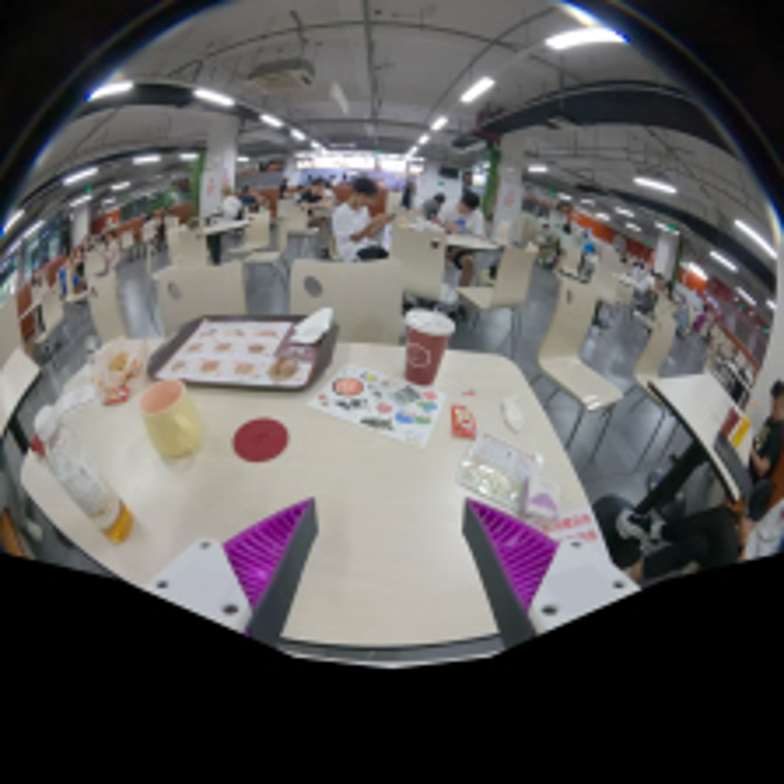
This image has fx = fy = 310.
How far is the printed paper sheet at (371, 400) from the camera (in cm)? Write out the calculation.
True size ~ 21.2 cm
Edges: (325, 385), (435, 421)
Size in pixels = sqrt((435 - 325)**2 + (421 - 385)**2) = 116 px
Depth = focal length * true size / size in pixels = 310 * 21.2 / 116 = 56.7 cm
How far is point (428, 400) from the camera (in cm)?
56.4
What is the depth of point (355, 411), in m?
0.519
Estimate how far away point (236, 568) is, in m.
0.082
